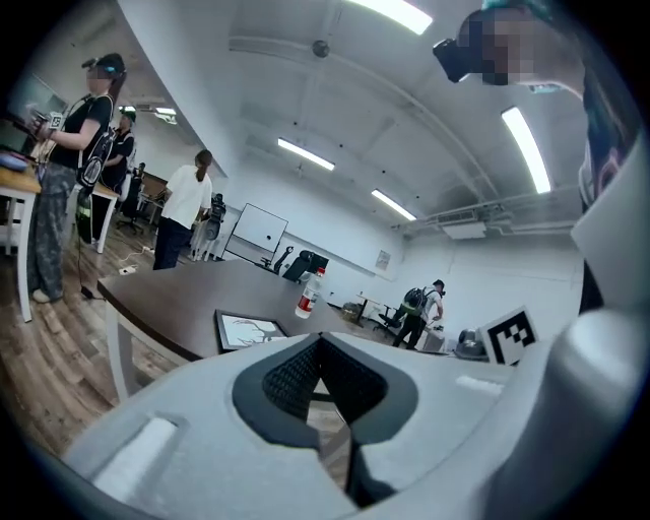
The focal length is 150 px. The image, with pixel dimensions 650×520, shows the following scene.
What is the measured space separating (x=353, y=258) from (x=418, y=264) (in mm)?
1983

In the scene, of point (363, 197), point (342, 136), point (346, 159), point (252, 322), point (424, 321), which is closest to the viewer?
point (252, 322)

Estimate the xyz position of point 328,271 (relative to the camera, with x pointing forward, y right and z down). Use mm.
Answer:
(4336, 202, 404)

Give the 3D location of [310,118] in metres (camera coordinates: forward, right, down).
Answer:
(2.375, -0.216, -2.713)

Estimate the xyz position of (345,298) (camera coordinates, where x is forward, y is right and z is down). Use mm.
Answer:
(4495, 733, 1224)

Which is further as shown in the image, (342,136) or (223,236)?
(223,236)

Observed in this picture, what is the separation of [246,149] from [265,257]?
10.276 feet

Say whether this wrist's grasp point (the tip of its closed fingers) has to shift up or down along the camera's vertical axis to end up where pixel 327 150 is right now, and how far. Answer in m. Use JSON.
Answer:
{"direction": "up", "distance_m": 2.481}

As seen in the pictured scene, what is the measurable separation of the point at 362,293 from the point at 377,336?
1477mm

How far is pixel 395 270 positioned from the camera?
481.7 cm

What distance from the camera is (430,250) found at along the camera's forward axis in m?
3.94

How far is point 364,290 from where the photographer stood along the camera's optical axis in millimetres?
4602

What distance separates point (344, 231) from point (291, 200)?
67.57 inches

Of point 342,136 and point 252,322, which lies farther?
point 342,136

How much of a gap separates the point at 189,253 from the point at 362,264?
4587 millimetres

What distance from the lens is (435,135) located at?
1709 mm

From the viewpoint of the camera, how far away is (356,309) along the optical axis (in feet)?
14.12

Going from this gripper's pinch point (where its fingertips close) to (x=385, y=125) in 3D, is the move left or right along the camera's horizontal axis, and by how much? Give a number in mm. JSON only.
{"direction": "right", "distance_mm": 1072}

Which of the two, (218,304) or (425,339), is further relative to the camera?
(425,339)

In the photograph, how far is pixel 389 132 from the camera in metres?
2.06

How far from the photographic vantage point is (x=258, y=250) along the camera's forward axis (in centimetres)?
379.9

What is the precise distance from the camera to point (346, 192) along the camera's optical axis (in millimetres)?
4195

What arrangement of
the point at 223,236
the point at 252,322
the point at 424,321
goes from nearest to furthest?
the point at 252,322
the point at 424,321
the point at 223,236

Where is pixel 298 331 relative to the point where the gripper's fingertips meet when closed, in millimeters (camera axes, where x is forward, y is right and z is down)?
(376, -87, 198)

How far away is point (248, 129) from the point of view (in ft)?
9.69

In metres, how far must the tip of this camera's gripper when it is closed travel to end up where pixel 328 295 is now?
4.40

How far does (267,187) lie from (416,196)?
12.674 feet
